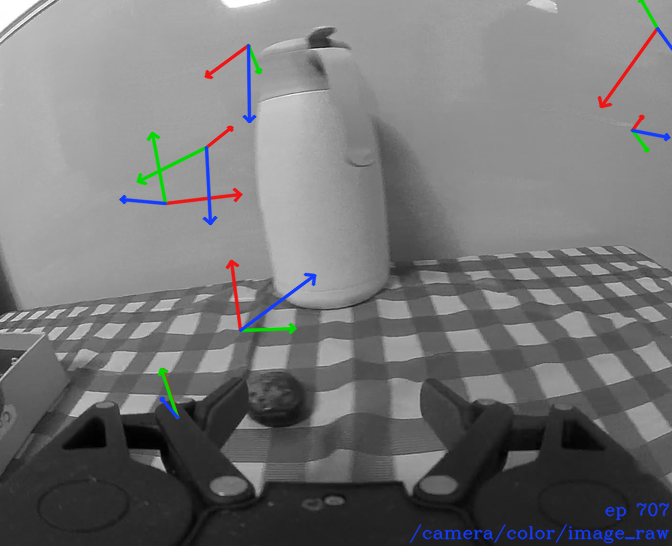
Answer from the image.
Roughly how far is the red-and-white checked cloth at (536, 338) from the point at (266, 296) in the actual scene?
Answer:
It comes to 27.5 cm.
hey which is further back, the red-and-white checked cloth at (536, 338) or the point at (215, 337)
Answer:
My answer is the point at (215, 337).
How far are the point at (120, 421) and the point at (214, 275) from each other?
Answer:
Approximately 43.1 cm.
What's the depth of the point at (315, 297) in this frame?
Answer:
The camera is 34.7 cm from the point at (315, 297).
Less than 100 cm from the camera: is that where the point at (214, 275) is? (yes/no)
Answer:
yes
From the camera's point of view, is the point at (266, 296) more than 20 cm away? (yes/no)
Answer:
yes
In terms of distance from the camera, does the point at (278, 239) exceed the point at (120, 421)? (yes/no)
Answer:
yes
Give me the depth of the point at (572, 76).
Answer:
It's about 36.9 cm away.
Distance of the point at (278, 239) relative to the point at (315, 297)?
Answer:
Somewhere around 6.7 cm.
